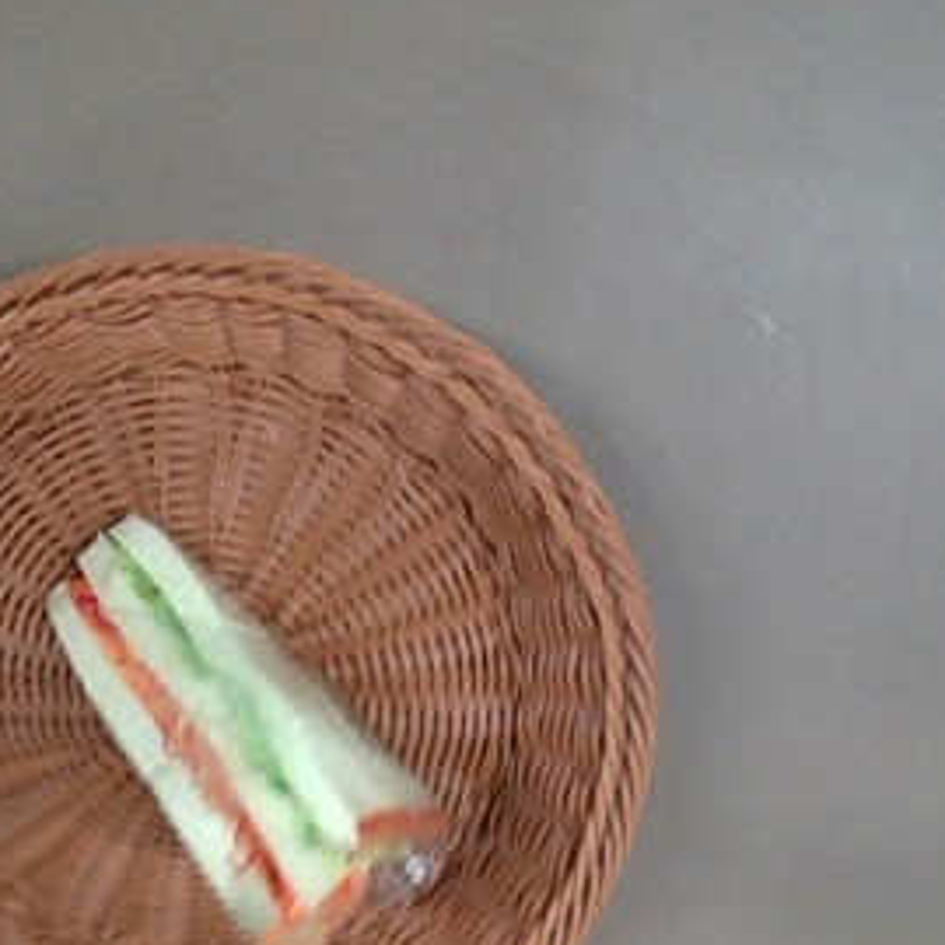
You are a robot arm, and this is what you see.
Q1. the sandwich, width
[a] 6.2 cm [b] 4.2 cm [c] 9.3 cm [d] 13.8 cm
A1. a

Q2. what's the real distance the basket at (330, 446) to the sandwich at (292, 810)
[a] 13.5 cm [b] 7.4 cm
A2. a

Q3. How far does the camera sit from the basket at (330, 446)?
[a] 44.9 cm [b] 80.1 cm
A3. a

